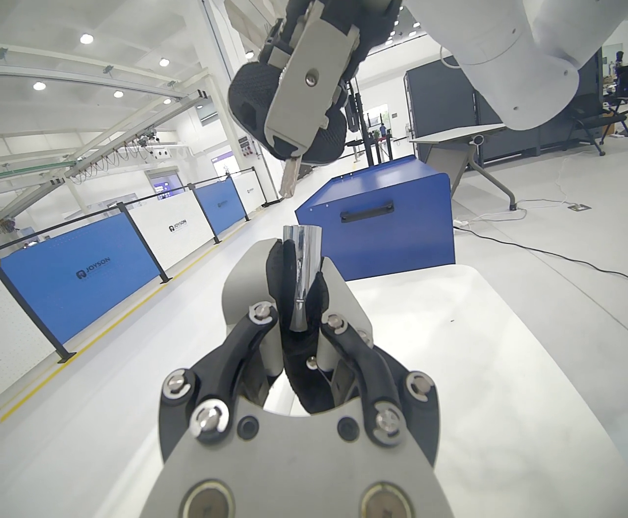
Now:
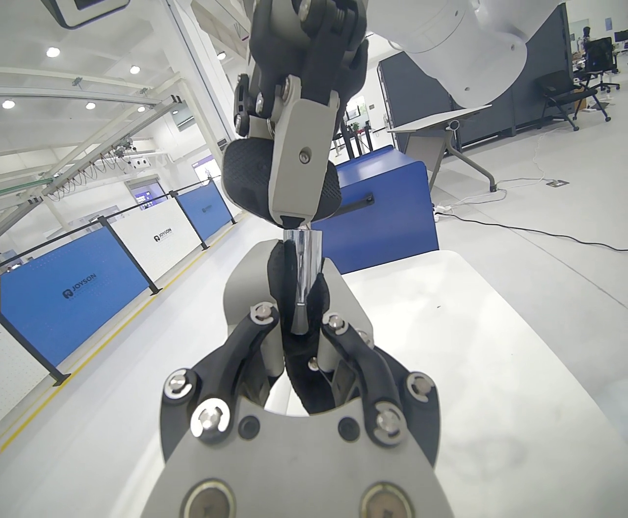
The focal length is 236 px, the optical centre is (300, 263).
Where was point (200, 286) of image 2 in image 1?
[210, 279]
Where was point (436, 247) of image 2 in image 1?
[453, 261]
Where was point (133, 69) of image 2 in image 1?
[162, 62]
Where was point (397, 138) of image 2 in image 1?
[418, 149]
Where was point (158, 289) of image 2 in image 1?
[168, 278]
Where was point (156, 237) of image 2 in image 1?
[171, 227]
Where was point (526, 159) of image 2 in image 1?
[549, 180]
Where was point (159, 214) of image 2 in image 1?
[176, 205]
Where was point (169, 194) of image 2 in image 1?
[186, 186]
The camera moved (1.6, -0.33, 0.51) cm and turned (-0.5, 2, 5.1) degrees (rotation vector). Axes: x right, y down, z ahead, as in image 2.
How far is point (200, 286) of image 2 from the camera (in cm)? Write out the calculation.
Same point in image 1: (210, 279)
Lens distortion: small
Without the rotation = (210, 279) rotated by (0.5, -2, -5.1) degrees = (202, 286)
Parallax in x = 202 - 200 = 2 px, too small to triangulate
Depth by eye ~ 284.4 cm
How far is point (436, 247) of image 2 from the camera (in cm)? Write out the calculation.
Same point in image 1: (453, 261)
Lens distortion: small
Without the rotation = (453, 261) rotated by (0.5, -2, -5.1) degrees = (441, 246)
Parallax in x = 441 - 436 = 5 px, too small to triangulate
Depth by eye ~ 64.3 cm
